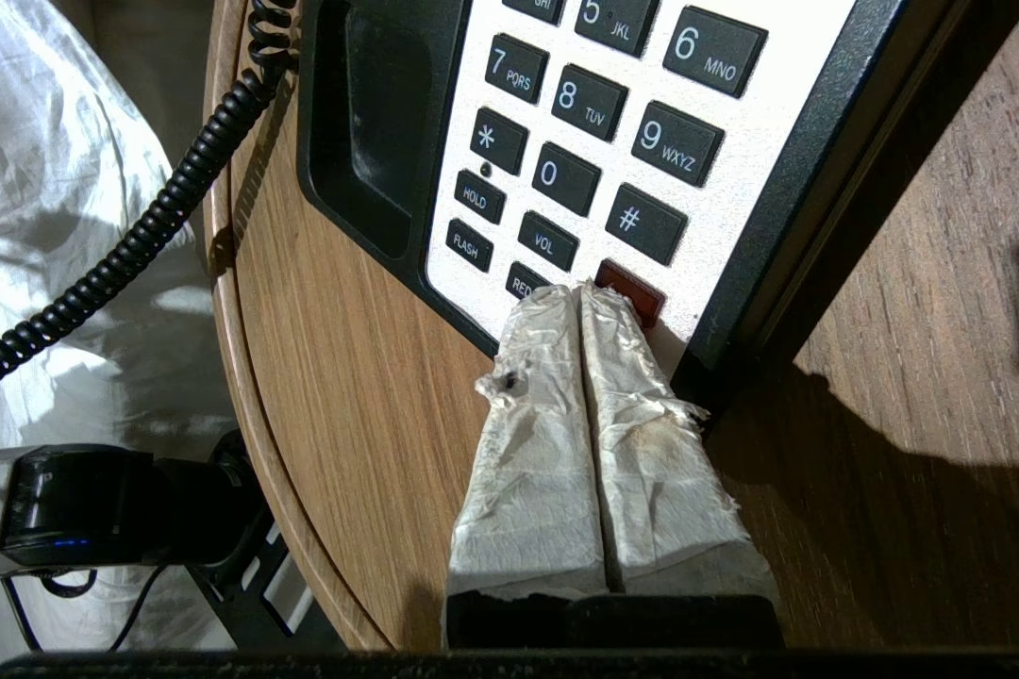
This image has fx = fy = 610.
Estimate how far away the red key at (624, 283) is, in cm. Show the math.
Actual size ≈ 1.6 cm
Edges: (602, 261), (658, 318)
Apparent size = √((658 - 602)² + (318 - 261)²) = 80 px
Distance from the camera = focal length × actual size / apparent size = 610 × 1.6 / 80 = 12.2 cm
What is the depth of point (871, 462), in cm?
12.8
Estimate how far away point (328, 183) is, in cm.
19.4
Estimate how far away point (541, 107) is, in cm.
12.2
